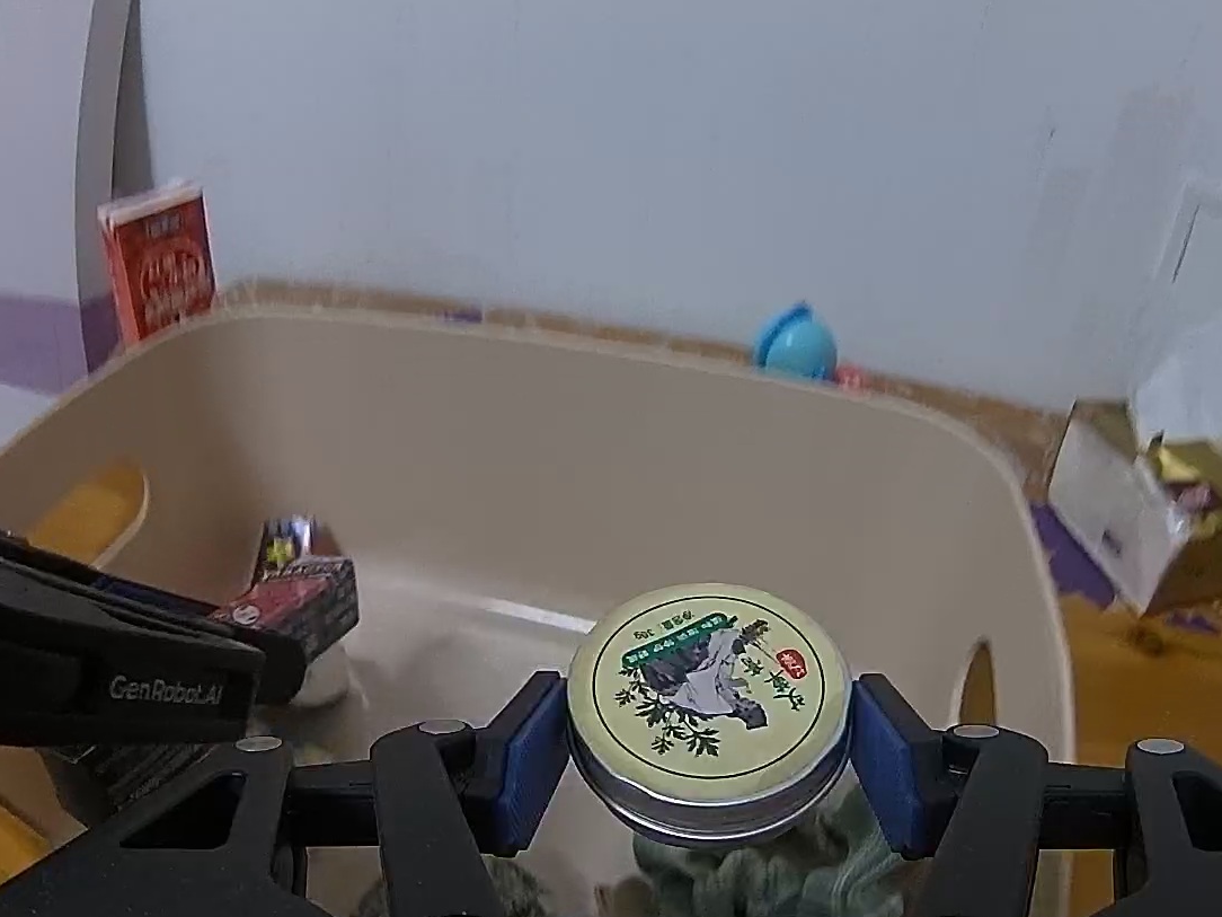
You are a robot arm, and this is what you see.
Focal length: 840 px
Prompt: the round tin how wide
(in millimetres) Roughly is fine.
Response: Somewhere near 44mm.

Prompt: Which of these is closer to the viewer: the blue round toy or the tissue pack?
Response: The tissue pack.

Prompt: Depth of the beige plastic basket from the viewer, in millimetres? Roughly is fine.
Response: 299mm, roughly.

